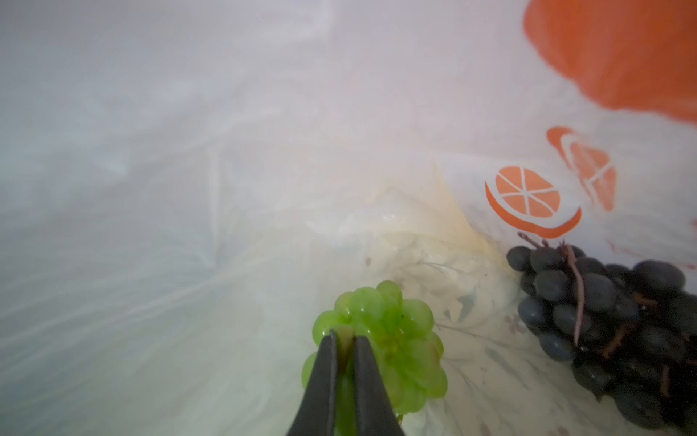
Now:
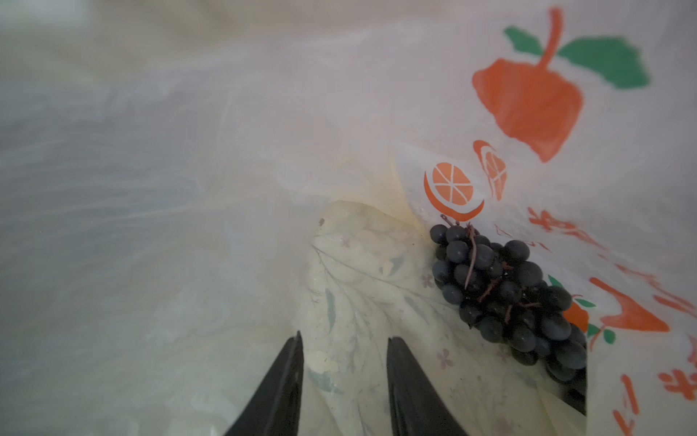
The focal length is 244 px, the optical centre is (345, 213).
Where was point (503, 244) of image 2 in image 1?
[630, 267]
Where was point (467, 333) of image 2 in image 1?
[593, 404]
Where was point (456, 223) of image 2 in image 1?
[544, 243]
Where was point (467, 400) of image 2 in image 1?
out of view
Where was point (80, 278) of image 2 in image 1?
[154, 350]
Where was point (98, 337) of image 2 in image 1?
[168, 411]
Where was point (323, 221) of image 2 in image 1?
[370, 261]
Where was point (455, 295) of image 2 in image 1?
[561, 348]
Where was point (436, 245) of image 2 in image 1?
[518, 274]
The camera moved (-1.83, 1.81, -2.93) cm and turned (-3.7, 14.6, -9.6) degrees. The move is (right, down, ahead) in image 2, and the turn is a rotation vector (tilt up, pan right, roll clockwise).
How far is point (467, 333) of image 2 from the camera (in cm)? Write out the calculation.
In image 1: (593, 404)
Lens distortion: small, but non-square pixels can throw off triangulation
Depth ≈ 22.0 cm
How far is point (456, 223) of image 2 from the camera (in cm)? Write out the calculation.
In image 1: (544, 243)
Lens distortion: small
With the camera's turn undone = (544, 243) rotated by (3.7, -14.6, 9.6) degrees = (451, 247)
Shift in y = 247 − 223 = 24 px
Pixels from centre = 247 − 213 = 34 px
Depth = (focal length × move down − pixels from centre × move ahead) / shift = (244 × 1.81 − 34 × (-2.93)) / 24 = (441.64 − (-99.62)) / 24 = 541.26 / 24 = 22.6 cm
